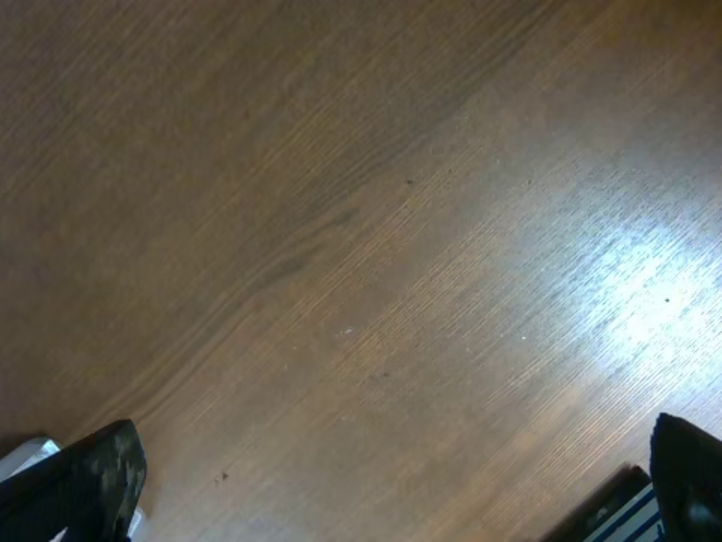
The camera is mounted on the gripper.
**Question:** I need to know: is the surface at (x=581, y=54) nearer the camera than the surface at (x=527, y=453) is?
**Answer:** yes

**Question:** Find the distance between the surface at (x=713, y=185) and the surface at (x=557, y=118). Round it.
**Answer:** 13 cm

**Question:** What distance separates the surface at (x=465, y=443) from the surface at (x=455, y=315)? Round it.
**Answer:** 11 cm

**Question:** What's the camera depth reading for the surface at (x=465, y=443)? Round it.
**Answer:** 39 cm

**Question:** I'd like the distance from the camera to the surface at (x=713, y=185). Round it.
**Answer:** 36 cm

